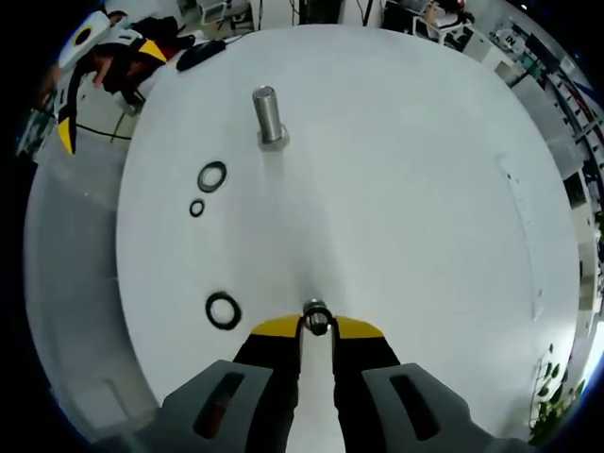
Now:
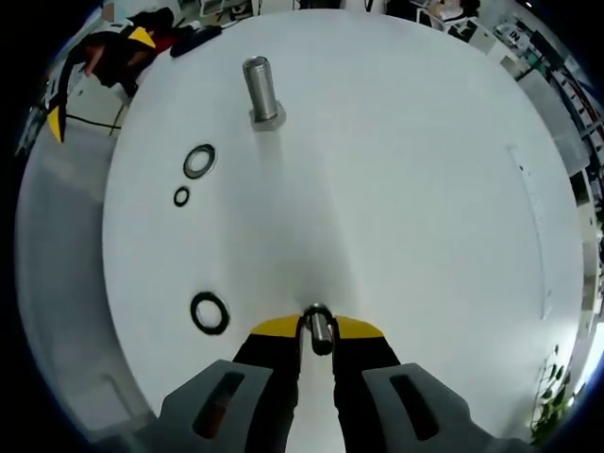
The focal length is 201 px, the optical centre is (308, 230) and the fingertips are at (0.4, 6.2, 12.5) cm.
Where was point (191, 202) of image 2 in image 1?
[205, 213]
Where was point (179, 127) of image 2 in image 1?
[191, 143]
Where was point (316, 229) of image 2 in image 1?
[316, 239]
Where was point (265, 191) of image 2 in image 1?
[272, 205]
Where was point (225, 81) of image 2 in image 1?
[230, 98]
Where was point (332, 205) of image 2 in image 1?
[330, 217]
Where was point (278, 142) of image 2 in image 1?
[283, 161]
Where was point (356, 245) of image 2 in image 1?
[351, 253]
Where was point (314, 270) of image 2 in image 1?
[314, 274]
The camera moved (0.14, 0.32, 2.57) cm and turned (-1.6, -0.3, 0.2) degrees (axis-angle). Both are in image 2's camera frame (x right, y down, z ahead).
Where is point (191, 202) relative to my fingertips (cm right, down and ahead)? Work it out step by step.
Match in image 1: (205, 213)
Lens distortion: too large to triangulate
Estimated depth ~ 14.5 cm
Right of the camera ~ -9.7 cm
Down from the camera ~ -2.4 cm
From the fingertips = (right, down, depth) - fingertips = (-9.7, -2.4, 14.5) - (0.4, 6.2, 12.5) = (-10.1, -8.6, 2.0) cm
Is that point where the fingertips would close? no
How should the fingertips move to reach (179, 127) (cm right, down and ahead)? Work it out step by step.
Match in image 1: (191, 143)
Lens distortion: too large to triangulate
Estimated depth ~ 16.1 cm
Right of the camera ~ -13.8 cm
Down from the camera ~ -11.0 cm
From the fingertips = (right, down, depth) - fingertips = (-13.8, -11.0, 16.1) - (0.4, 6.2, 12.5) = (-14.2, -17.2, 3.6) cm
Is that point where the fingertips would close? no
